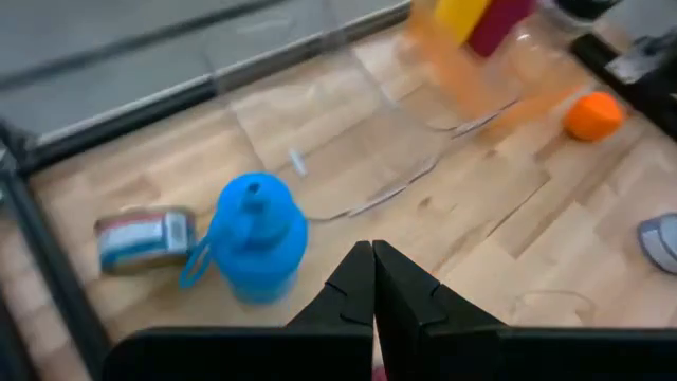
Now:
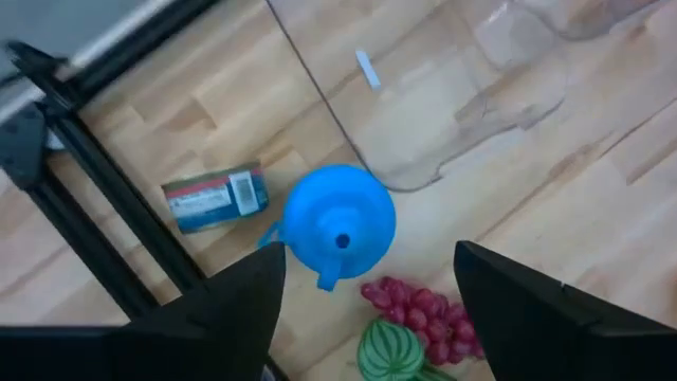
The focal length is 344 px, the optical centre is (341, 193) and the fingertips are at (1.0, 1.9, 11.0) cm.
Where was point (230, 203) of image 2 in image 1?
[160, 236]
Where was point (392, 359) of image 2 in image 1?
out of view
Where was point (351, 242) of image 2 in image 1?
[261, 189]
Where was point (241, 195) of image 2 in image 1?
[173, 231]
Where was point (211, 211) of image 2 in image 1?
[140, 241]
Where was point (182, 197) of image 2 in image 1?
[115, 228]
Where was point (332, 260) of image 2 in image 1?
[243, 218]
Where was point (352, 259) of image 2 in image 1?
[264, 223]
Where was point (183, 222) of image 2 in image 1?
[108, 253]
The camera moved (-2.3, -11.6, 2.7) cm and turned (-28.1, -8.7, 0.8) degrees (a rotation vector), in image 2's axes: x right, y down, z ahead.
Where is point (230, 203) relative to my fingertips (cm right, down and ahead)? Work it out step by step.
Same point in image 1: (160, 236)
Lens distortion: small
Without the rotation = (160, 236) rotated by (28.1, 8.7, -0.8) degrees = (214, 66)
Shift in y = 66 - 203 = -137 px
Pixels from centre = 66 - 193 = -127 px
Depth = (focal length * move down - pixels from centre * move ahead) / shift = (344 * (-11.6) - (-127) * 2.7) / (-137) = (-3990.4 - (-342.9)) / (-137) = -3647.5 / (-137) = 26.6 cm
Right of the camera = (x - centre x) * depth / focal length = (230 - 341) * 26.6 / 344 = -8.6 cm
Down from the camera = (y - centre y) * depth / focal length = (203 - 193) * 26.6 / 344 = 0.8 cm
From the fingertips = (right, down, depth) - fingertips = (-8.6, 0.8, 26.6) - (1.0, 1.9, 11.0) = (-9.6, -1.1, 15.6) cm
If I closed now, would that point be between the fingertips? no
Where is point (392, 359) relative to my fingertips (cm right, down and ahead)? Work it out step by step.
Same point in image 1: out of view, so can't triangulate
Depth by eye ~ 28.5 cm
Right of the camera = (x - centre x) * depth / focal length = (392 - 341) * 28.5 / 344 = 4.2 cm
Down from the camera = (y - centre y) * depth / focal length = (359 - 193) * 28.5 / 344 = 13.8 cm
From the fingertips = (right, down, depth) - fingertips = (4.2, 13.8, 28.5) - (1.0, 1.9, 11.0) = (3.2, 11.9, 17.5) cm
If I closed now, would that point be between the fingertips? no
